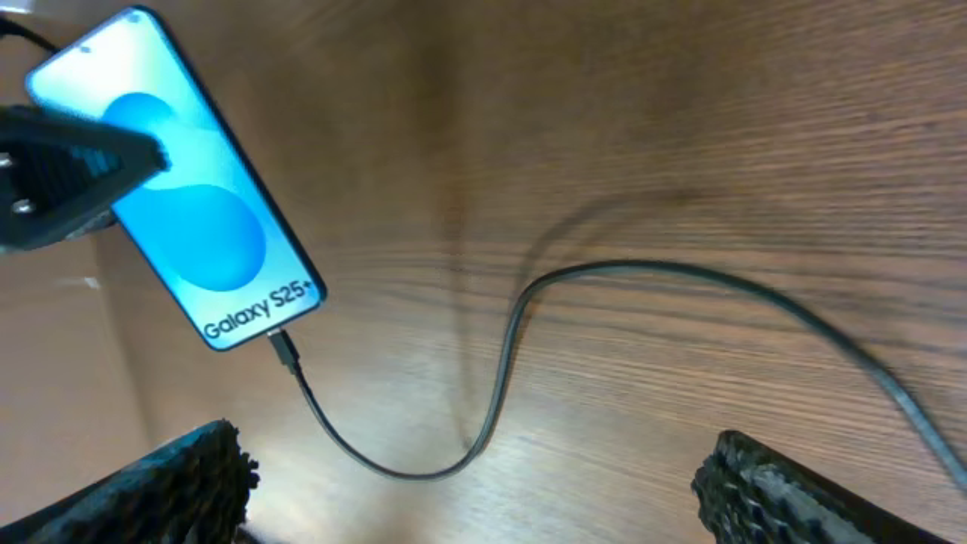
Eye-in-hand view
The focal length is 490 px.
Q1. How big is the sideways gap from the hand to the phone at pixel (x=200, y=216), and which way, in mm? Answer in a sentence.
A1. The off-center distance of the phone from the gripper centerline is 136mm to the left.

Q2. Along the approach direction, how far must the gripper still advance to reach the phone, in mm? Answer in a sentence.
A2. Depth-wise, along the approach, the phone lies in front of the fingers by 152mm.

